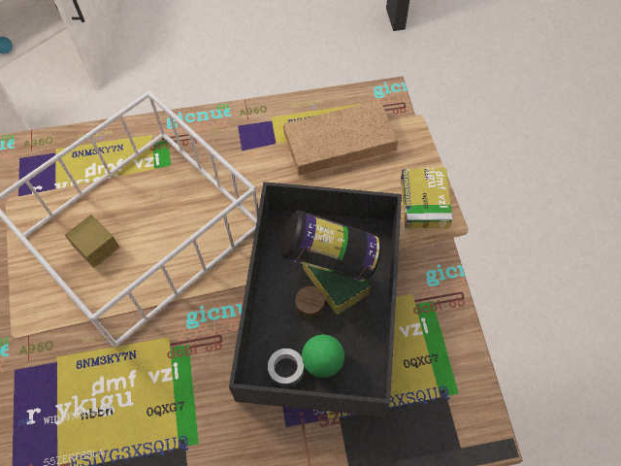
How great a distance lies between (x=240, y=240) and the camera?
3.288 ft

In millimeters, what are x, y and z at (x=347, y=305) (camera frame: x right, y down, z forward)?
(53, 102, 943)

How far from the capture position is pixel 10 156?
3.574 feet

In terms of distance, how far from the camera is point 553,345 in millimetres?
1859

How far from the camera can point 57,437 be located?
885 millimetres

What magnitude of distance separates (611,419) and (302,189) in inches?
49.82

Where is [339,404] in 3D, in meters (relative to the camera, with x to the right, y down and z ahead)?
(0.036, 0.217, 0.851)

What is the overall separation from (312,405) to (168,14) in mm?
1953

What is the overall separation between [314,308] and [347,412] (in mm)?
145

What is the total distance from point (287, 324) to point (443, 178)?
1.077ft

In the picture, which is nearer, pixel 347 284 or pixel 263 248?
pixel 347 284

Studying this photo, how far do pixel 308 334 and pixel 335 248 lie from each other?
0.482ft

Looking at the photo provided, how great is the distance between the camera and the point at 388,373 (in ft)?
2.75

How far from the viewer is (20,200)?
3.441 feet

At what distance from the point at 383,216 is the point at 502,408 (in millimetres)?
320

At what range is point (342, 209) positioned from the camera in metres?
1.00

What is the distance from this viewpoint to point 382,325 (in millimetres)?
943

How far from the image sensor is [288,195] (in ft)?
3.24

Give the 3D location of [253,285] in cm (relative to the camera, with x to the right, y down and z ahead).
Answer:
(-7.9, 7.3, 93.3)

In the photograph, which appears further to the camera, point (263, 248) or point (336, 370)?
point (263, 248)
